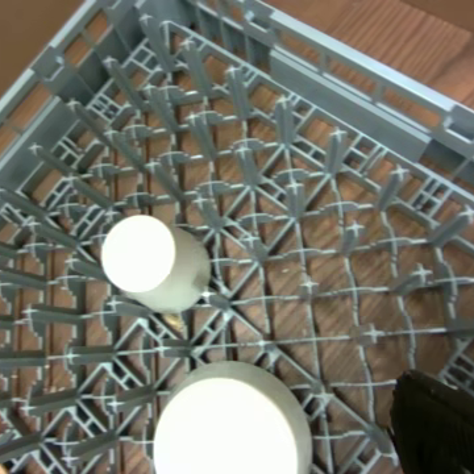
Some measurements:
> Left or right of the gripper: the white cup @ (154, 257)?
Left.
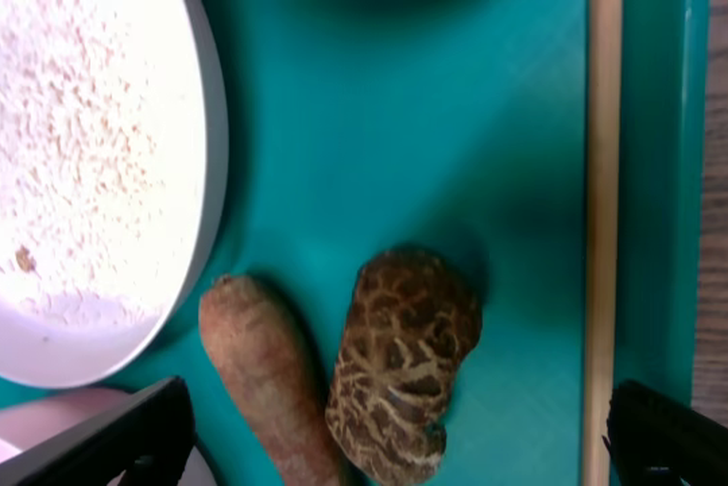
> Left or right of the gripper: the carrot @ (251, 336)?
Left.
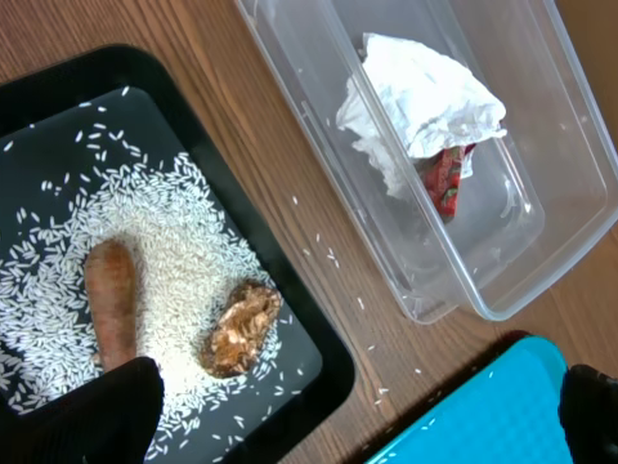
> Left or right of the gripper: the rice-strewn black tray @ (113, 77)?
Left.
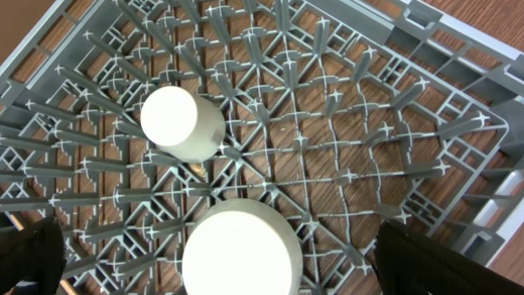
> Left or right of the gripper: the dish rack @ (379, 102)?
Right.
